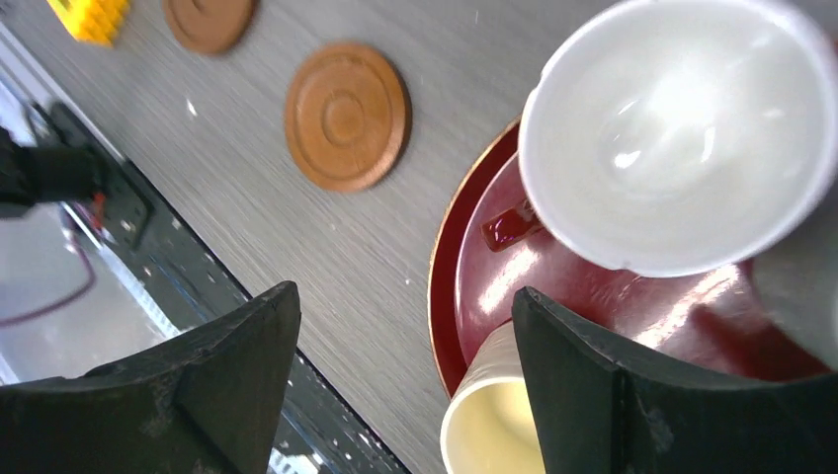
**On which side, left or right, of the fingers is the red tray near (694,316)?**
right

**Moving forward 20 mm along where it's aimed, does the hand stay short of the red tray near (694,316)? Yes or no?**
yes

